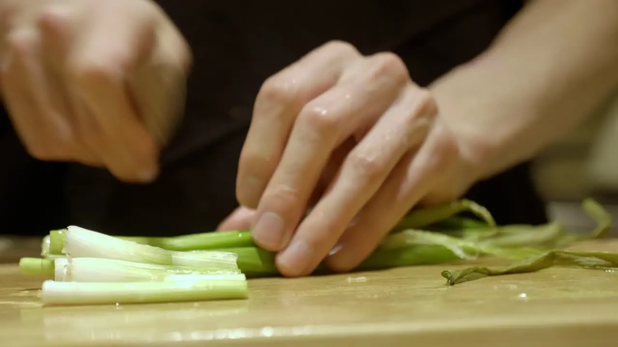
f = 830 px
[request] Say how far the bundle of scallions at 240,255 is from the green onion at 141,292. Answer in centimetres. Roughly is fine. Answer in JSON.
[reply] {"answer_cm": 7}
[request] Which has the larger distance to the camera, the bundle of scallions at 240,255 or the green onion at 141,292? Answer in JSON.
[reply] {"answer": "bundle of scallions"}
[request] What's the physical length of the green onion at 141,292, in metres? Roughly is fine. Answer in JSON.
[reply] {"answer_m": 0.08}
